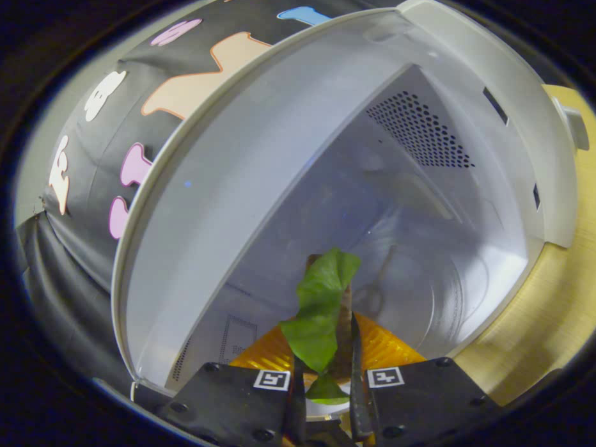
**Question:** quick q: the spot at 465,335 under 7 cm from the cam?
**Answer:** No

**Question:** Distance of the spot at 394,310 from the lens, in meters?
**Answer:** 0.170 m

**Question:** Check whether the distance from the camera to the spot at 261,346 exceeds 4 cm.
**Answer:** Yes

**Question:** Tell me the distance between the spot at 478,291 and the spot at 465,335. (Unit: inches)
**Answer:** 1.7 in

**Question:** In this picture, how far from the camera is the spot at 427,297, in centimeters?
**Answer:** 15.1 cm

